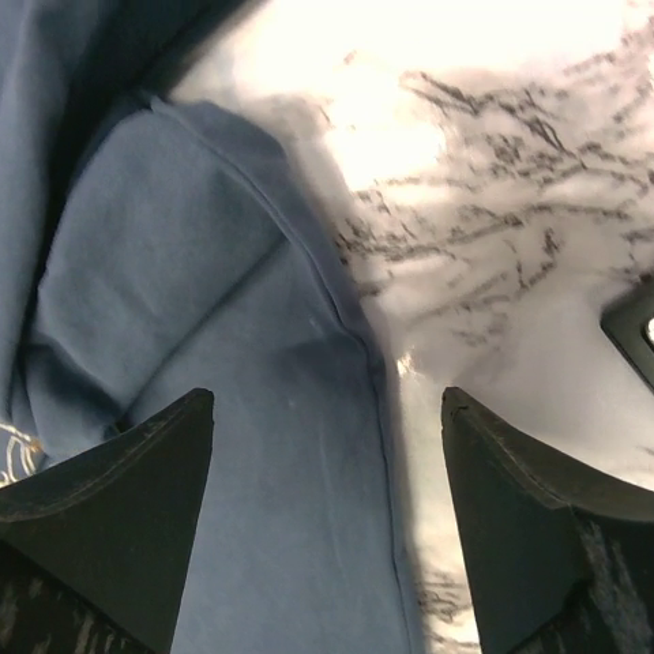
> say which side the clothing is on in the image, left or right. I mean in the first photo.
left
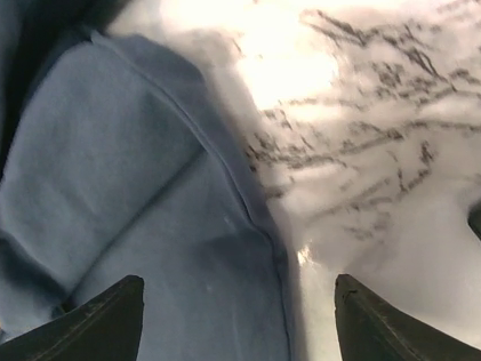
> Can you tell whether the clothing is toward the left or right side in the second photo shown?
left
